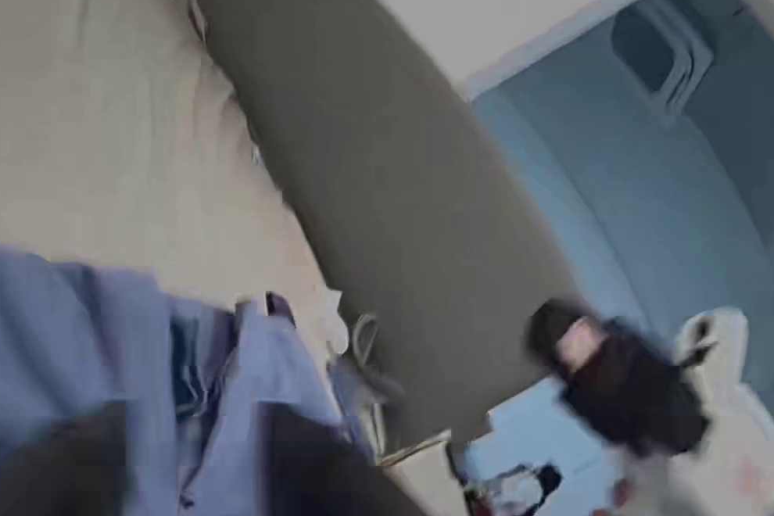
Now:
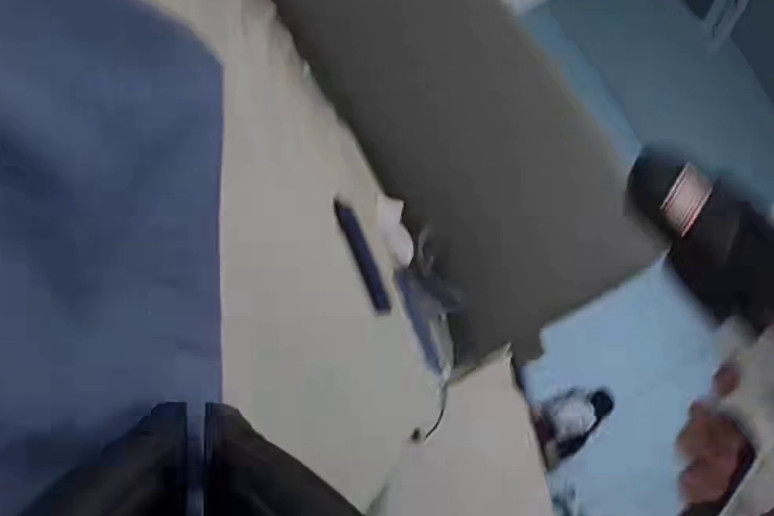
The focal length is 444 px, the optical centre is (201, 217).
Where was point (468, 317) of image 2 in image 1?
[403, 408]
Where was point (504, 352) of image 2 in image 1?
[440, 440]
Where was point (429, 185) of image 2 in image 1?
[370, 272]
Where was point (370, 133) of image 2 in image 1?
[315, 218]
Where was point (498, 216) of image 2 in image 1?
[437, 304]
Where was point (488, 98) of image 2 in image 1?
[433, 188]
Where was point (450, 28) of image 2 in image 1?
[401, 117]
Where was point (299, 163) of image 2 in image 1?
[232, 258]
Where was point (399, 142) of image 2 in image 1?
[342, 229]
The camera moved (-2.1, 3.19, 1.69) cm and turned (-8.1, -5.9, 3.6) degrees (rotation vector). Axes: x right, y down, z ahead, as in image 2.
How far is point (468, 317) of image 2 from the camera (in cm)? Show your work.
Match in image 1: (403, 408)
Lens distortion: too large to triangulate
Estimated depth ≈ 73.5 cm
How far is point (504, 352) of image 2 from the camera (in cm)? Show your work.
Match in image 1: (440, 440)
Lens distortion: too large to triangulate
Estimated depth ≈ 68.7 cm
